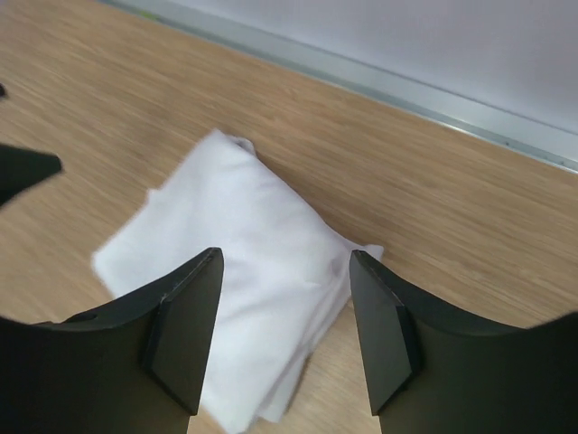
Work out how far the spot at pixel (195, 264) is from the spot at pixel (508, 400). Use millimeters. The spot at pixel (195, 264) and the spot at pixel (508, 400) are 97 mm apart.
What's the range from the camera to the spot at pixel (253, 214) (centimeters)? The camera sees the spot at pixel (253, 214) at a depth of 30.8 cm.
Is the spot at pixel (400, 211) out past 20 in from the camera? No
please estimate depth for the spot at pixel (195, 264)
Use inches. Seen from the camera, the spot at pixel (195, 264) lies at a depth of 4.8 in.
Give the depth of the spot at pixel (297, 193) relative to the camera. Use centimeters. The spot at pixel (297, 193) has a depth from the camera of 30.4 cm.
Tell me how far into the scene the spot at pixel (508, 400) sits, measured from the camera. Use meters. The z-distance from the camera to the spot at pixel (508, 400) is 0.048 m.
